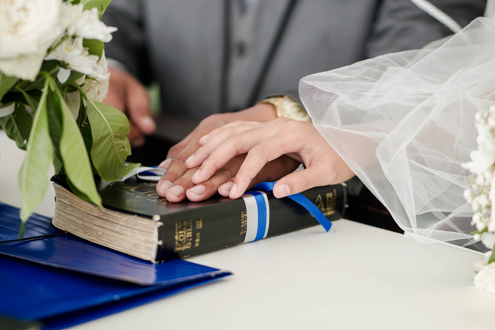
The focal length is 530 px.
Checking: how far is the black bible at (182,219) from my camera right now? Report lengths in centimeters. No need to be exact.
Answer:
42 centimeters
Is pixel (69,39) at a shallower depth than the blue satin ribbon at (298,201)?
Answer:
yes
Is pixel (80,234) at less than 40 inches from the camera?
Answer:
yes
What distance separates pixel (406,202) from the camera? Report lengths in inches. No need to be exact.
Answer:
19 inches
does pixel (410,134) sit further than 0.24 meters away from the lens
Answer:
yes
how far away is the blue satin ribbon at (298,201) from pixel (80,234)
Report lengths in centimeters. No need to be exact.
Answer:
20 centimeters
